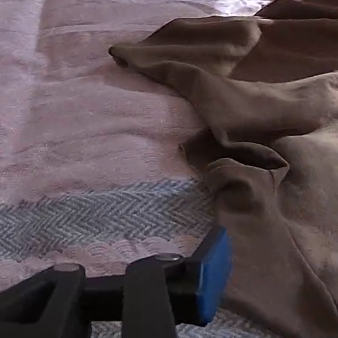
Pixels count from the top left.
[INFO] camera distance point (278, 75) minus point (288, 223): 12 centimeters
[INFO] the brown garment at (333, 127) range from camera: 47 centimeters
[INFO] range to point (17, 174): 49 centimeters
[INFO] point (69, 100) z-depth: 54 centimeters
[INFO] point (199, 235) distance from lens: 42 centimeters
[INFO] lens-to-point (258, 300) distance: 36 centimeters
